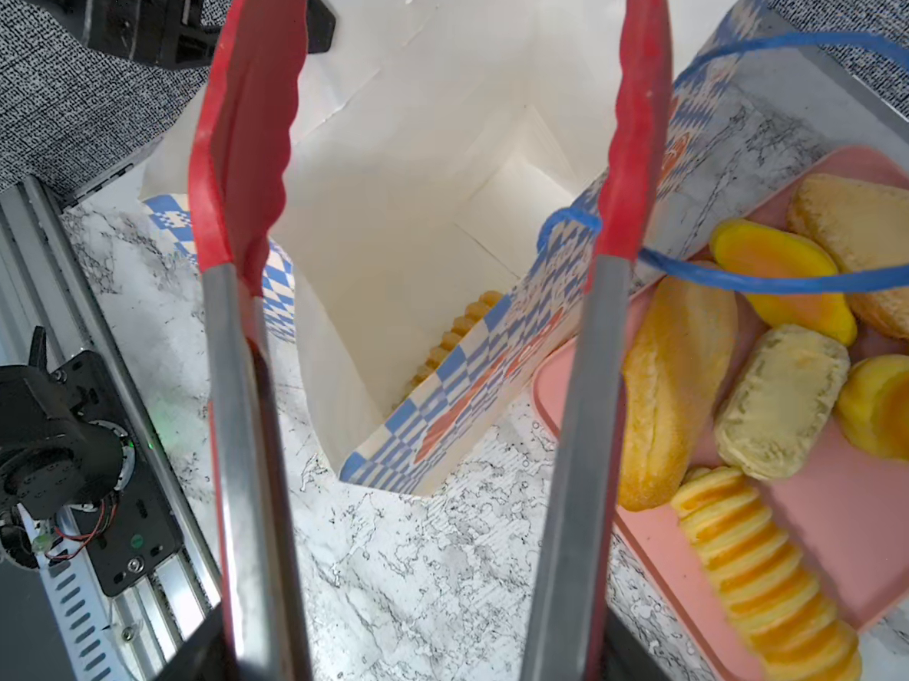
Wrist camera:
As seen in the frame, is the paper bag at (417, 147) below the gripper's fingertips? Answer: No.
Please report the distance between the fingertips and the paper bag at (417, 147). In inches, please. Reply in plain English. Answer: It's 11.8 in.
